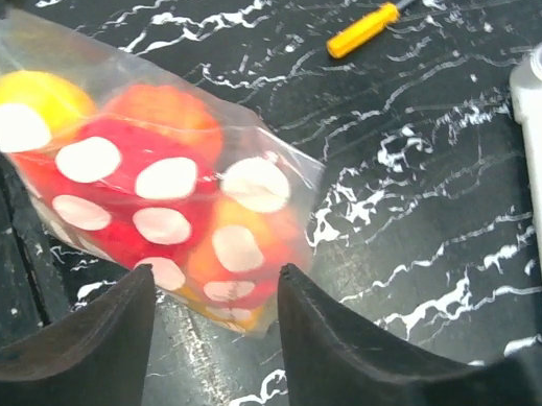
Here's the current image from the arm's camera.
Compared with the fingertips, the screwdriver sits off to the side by 5.2 in right.
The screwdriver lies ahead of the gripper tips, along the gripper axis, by 11.7 in.
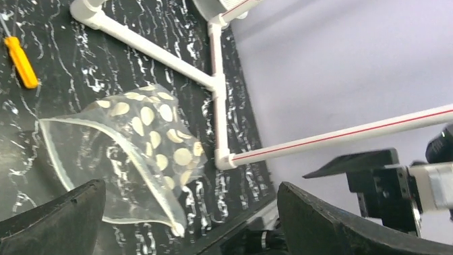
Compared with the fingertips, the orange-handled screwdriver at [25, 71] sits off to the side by 8.6 in left.
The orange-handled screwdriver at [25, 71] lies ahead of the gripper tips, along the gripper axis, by 9.4 in.
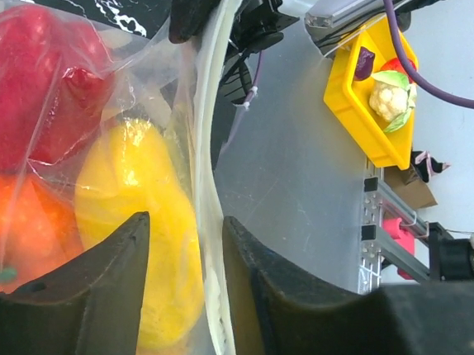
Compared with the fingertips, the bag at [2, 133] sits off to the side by 3.8 in left.
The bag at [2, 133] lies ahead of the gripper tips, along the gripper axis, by 2.2 in.
